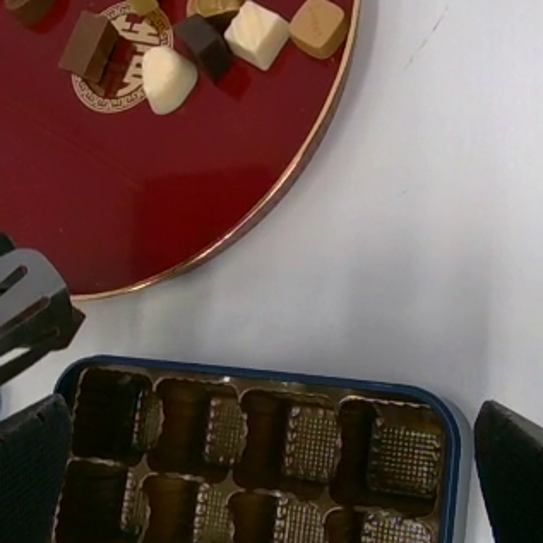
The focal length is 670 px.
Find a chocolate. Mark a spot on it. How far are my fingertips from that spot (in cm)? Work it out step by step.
Where the fingertips would meet: at (269, 416), depth ≈ 14.9 cm
Chocolate: at (204, 43), depth ≈ 34.5 cm
Ahead = object depth − fingertip depth = 34.5 − 14.9 = 19.6 cm
Right of the fingertips ≈ -3.7 cm
Down from the fingertips ≈ -16.8 cm
Distance = √(ahead² + right² + down²) = √(19.6² + (-3.7)² + (-16.8)²) = 26.1 cm
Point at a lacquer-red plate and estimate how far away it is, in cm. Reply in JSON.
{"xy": [129, 194], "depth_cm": 37.7}
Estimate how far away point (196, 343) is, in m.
0.351
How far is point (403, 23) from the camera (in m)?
0.335
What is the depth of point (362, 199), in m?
0.329
